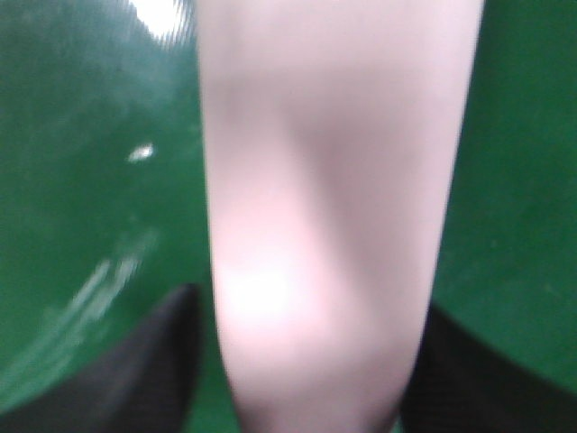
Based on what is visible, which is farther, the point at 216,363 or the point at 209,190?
the point at 216,363

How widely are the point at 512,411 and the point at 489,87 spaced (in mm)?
91

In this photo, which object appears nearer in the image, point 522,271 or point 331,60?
point 331,60

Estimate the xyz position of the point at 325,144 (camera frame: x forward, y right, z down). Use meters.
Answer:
(0.077, 0.006, -0.010)

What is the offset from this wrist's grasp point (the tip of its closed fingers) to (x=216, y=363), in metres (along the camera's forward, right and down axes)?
(0.042, -0.026, 0.029)

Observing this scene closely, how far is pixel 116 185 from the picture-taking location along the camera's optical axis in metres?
0.136

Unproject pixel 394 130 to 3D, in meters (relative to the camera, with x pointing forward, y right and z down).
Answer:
(0.077, 0.018, -0.012)

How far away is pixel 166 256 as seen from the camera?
146 mm

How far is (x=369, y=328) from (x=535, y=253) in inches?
3.43

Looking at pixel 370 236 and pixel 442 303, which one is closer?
pixel 370 236

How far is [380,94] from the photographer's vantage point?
7.5 centimetres

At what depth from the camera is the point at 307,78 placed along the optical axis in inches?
2.91

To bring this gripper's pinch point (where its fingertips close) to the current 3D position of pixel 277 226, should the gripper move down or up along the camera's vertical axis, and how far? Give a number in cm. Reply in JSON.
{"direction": "up", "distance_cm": 2.5}

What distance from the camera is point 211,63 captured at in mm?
82

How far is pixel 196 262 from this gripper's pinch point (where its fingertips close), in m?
0.041

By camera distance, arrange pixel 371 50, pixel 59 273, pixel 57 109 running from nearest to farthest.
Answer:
pixel 371 50 → pixel 57 109 → pixel 59 273

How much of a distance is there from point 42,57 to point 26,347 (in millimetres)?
102

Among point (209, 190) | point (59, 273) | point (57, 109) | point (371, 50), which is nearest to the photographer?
point (371, 50)

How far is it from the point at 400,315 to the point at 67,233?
0.107 m

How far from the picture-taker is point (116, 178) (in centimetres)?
13.6

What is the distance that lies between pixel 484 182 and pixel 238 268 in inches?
3.37

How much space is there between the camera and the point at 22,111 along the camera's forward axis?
0.128 meters

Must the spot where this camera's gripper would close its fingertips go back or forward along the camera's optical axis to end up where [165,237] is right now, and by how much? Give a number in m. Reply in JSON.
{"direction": "forward", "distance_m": 0.023}

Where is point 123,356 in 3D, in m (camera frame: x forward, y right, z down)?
(0.082, -0.030, 0.028)

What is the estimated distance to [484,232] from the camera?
0.470 feet

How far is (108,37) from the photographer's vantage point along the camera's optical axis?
0.120 metres

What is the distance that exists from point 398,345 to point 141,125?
91 mm
